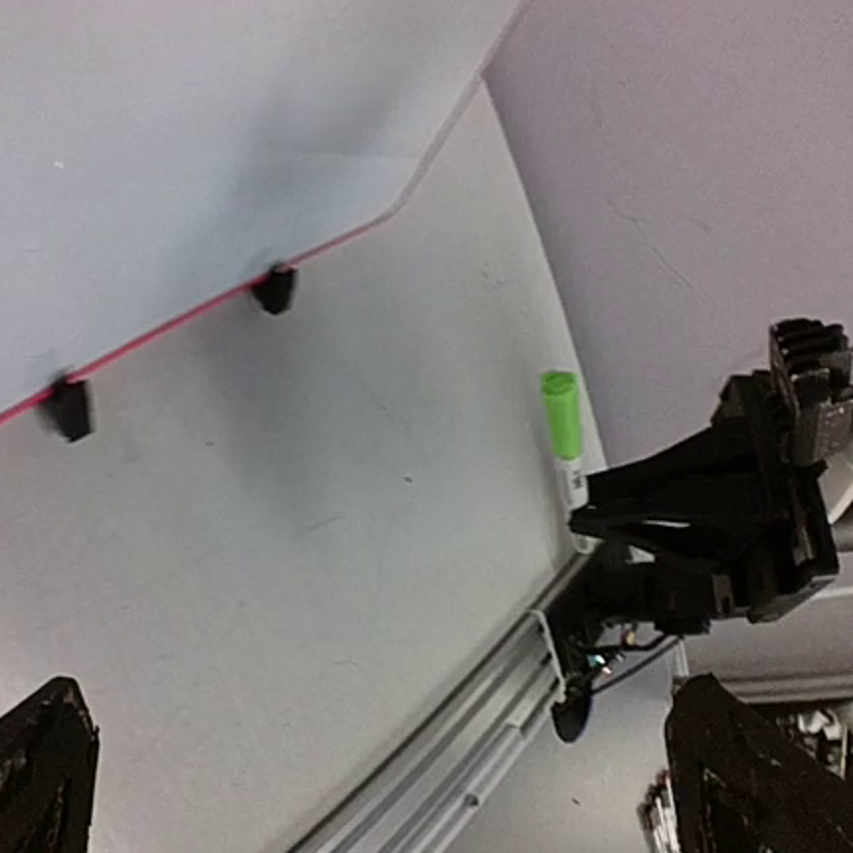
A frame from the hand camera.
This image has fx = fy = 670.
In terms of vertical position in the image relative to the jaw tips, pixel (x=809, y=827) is further down.
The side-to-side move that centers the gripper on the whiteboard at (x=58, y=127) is 10 cm left.
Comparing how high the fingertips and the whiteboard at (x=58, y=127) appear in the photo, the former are lower.
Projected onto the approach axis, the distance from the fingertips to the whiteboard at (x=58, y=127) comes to 12 cm.
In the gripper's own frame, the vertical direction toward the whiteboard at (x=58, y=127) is up.
